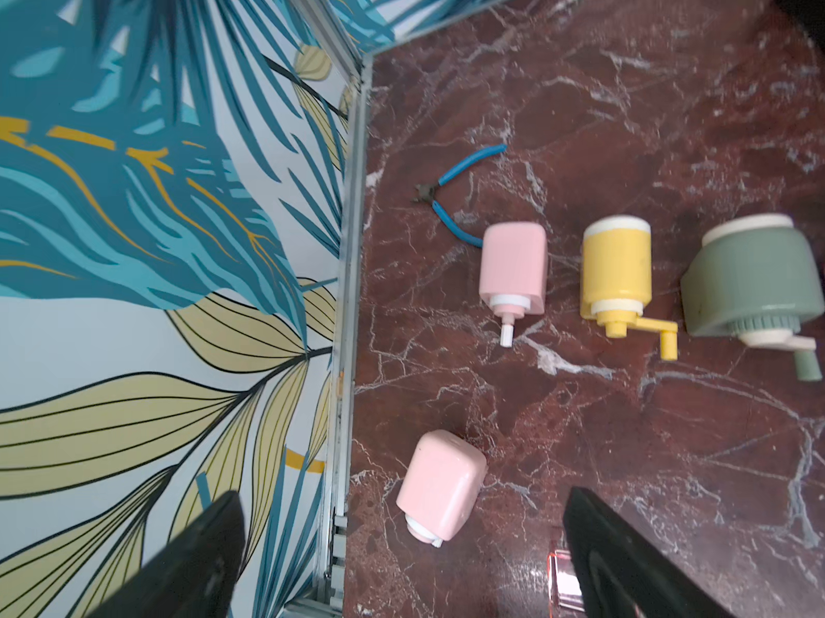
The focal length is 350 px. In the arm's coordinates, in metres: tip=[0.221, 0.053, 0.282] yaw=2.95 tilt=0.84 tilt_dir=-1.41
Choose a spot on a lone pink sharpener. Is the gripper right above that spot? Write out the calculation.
Lone pink sharpener: at (438, 488)
Spot straight below the gripper: (507, 445)
Offset right in the image ≈ -0.050 m
Offset up in the image ≈ -0.028 m
Image right, in the arm's axes = (cos(yaw), sin(yaw)) = (cos(2.95), sin(2.95)) = (-0.982, 0.190)
Image up, in the arm's axes = (-sin(yaw), cos(yaw)) = (-0.190, -0.982)
Move = offset right · image right + offset up · image up = -0.050 · (-0.982, 0.190) + (-0.028) · (-0.190, -0.982) = (0.054, 0.018) m
Goal = tip + move = (0.221, 0.053) + (0.054, 0.018) = (0.275, 0.071) m
Distance to move = √(0.054² + 0.018²) = 0.057 m
Lined up (within 0.02 m)? 0.057 ≥ 0.02, so no
